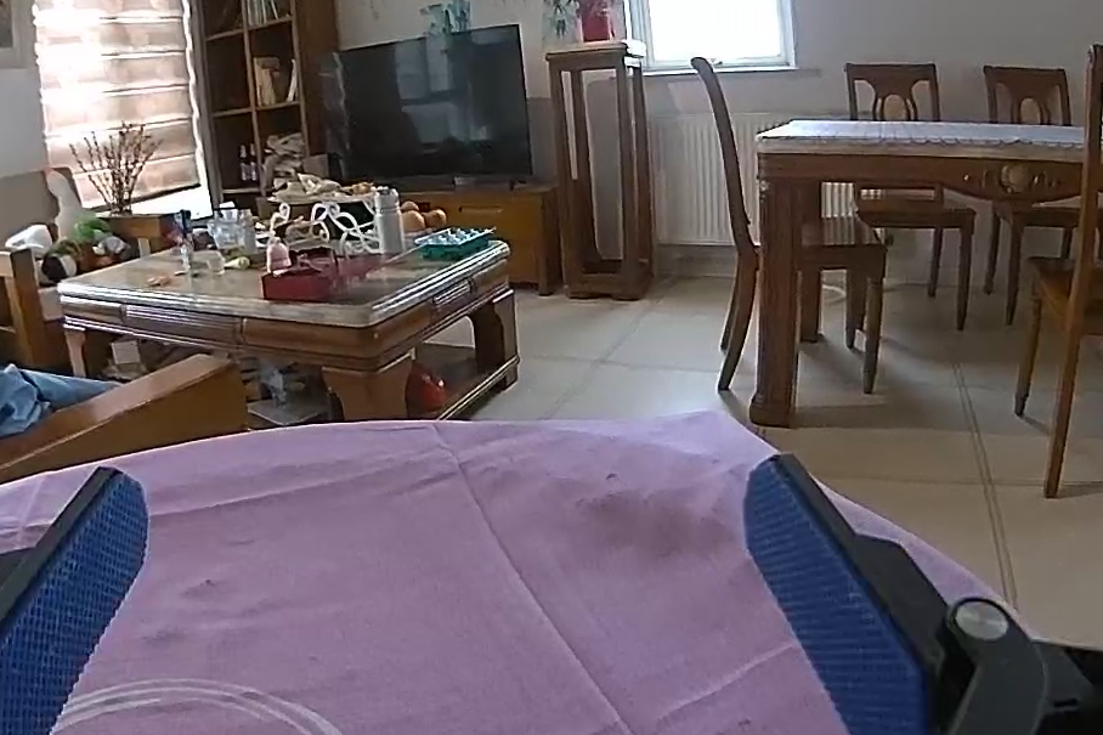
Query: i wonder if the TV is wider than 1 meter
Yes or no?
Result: no
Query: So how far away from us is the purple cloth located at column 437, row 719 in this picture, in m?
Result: about 0.22 meters
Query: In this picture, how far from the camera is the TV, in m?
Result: about 3.71 meters
